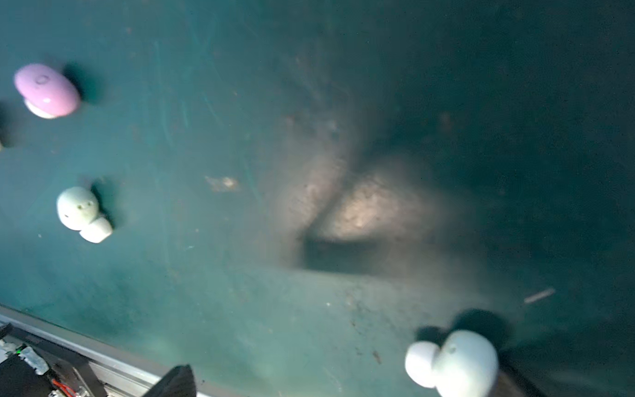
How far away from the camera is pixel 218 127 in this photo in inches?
4.20

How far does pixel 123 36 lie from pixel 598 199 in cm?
14.6

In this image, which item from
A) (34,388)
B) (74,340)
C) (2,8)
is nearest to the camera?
(2,8)

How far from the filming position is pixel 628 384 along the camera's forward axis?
0.248ft

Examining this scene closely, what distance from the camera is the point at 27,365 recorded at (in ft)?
1.107

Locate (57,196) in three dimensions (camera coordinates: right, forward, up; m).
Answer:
(-0.148, 0.186, 0.001)

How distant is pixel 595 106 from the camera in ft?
0.189

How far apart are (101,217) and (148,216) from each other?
0.115 feet

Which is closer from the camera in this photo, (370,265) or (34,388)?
(370,265)

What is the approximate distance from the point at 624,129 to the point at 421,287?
2.34 inches

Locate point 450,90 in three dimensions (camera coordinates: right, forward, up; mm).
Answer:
(30, 69, 23)

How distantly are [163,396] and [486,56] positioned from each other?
10.9 centimetres

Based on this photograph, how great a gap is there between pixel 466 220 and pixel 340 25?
5.6 cm

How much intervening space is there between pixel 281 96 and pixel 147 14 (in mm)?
53

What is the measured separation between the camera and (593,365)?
0.255ft

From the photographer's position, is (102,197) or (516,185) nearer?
(516,185)

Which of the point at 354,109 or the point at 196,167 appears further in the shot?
the point at 196,167

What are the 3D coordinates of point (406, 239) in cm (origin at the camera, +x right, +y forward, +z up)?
(2.6, 8.9, -1.1)

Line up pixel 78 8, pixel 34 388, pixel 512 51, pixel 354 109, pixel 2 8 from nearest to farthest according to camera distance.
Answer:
pixel 512 51 → pixel 354 109 → pixel 78 8 → pixel 2 8 → pixel 34 388

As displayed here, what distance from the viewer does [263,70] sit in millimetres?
90

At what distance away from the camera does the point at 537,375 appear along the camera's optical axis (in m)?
0.087

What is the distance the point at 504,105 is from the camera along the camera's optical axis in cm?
6.5

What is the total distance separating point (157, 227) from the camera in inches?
5.90
